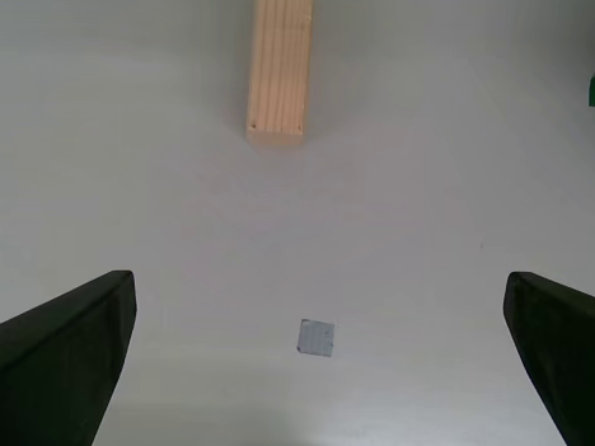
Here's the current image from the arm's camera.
Input: Guess how far the surface at column 80, row 439 is from the lens.
[A] 15 centimetres
[B] 8 centimetres
Output: [B] 8 centimetres
Input: How far back from the lens is the surface at column 80, row 332?
[A] 1 centimetre
[B] 4 centimetres
[C] 2 centimetres
[D] 8 centimetres
Output: [D] 8 centimetres
Input: In this image, is the surface at column 103, row 440 over 80 centimetres away from the camera?
[A] Yes
[B] No
Output: [B] No
Input: please estimate depth for the surface at column 568, row 408
[A] 22 centimetres
[B] 9 centimetres
[C] 34 centimetres
[D] 14 centimetres
Output: [B] 9 centimetres
Input: Measure the straight-line distance from the surface at column 80, row 439 to the surface at column 528, row 282.
[A] 4 centimetres
[B] 2 centimetres
[C] 9 centimetres
Output: [C] 9 centimetres
Input: Depth reading at the surface at column 117, row 310?
[A] 9 centimetres
[B] 5 centimetres
[C] 17 centimetres
Output: [A] 9 centimetres
Input: Does the surface at column 528, row 282 sit beyond the 20 centimetres mark from the camera?
[A] No
[B] Yes
Output: [A] No
Input: How far into the scene is the surface at column 78, row 324, counting from the camera?
[A] 17 centimetres
[B] 8 centimetres
Output: [B] 8 centimetres
